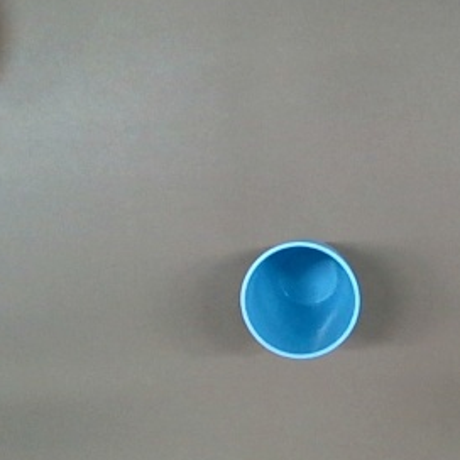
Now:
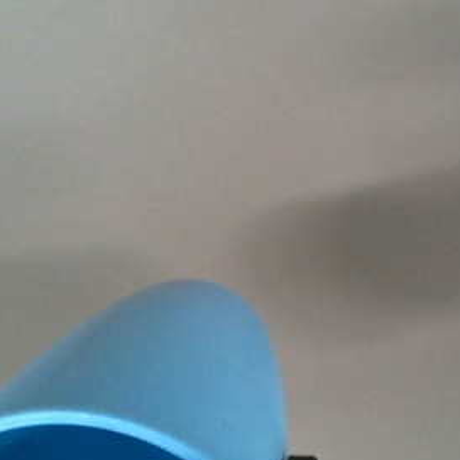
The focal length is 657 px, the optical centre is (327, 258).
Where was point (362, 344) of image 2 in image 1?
[269, 357]
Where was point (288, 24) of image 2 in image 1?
[247, 152]
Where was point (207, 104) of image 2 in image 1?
[196, 189]
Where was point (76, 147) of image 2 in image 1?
[119, 203]
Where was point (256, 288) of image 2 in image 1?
[206, 307]
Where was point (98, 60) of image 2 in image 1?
[142, 157]
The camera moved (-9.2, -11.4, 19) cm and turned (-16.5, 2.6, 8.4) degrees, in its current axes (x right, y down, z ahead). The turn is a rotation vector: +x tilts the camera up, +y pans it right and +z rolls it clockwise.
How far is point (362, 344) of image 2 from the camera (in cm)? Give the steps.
Match in image 1: (269, 357)
Lens distortion: small
With the camera's turn undone = (269, 357) rotated by (16.5, -2.6, -8.4) degrees = (240, 177)
Parallax in y = 177 − 344 = -167 px
Pixels from centre = 177 − 258 = -81 px
Depth = (focal length × move down − pixels from centre × move ahead) / parallax = (657 × (-11.4) − (-81) × 19) / (-167) = (-7489.8 − (-1539)) / (-167) = -5950.8 / (-167) = 35.6 cm
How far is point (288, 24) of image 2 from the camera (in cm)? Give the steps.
Match in image 1: (247, 152)
Lens distortion: small
With the camera's turn undone = (247, 152) rotated by (16.5, -2.6, -8.4) degrees = (177, -41)
Parallax in x = 177 − 288 = -111 px
Pixels from centre = 177 − 327 = -150 px
Depth = (focal length × move right − pixels from centre × move ahead) / parallax = (657 × (-9.2) − (-150) × 19) / (-111) = (-6044.4 − (-2850)) / (-111) = -3194.4 / (-111) = 28.8 cm
